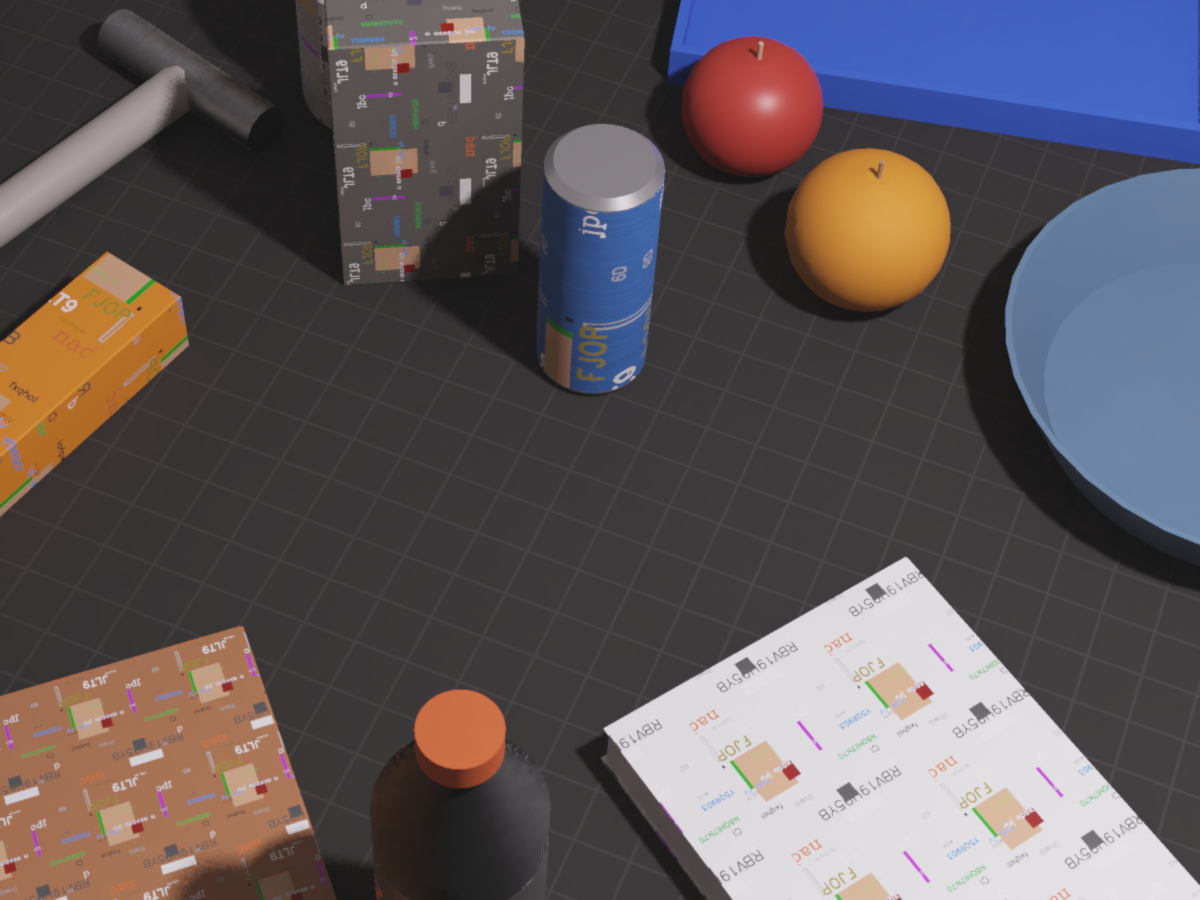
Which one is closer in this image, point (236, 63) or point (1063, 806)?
point (1063, 806)

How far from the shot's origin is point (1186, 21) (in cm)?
121.4

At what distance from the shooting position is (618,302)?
3.220ft

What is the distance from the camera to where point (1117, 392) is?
1048 millimetres

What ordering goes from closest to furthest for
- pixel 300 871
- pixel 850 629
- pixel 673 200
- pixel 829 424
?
pixel 300 871
pixel 850 629
pixel 829 424
pixel 673 200

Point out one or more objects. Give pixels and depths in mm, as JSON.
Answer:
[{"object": "box", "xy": [426, 136], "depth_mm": 995}, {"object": "hammer", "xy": [137, 119], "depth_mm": 1101}]

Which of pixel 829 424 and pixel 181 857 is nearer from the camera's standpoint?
pixel 181 857

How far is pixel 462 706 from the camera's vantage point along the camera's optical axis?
72.3 cm

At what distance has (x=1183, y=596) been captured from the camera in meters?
0.983

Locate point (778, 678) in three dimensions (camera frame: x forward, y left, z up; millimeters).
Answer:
(917, -75, -97)

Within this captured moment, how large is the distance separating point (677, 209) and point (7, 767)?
444 millimetres

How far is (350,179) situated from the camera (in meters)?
1.011

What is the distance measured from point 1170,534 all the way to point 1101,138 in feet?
0.924

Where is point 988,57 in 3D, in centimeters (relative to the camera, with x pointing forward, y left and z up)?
(118.8, -21.3, 21.5)

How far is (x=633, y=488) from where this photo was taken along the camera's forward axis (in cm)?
100.5

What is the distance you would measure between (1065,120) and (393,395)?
39.0 cm

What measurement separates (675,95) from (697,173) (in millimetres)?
58

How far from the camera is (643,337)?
102.0 centimetres
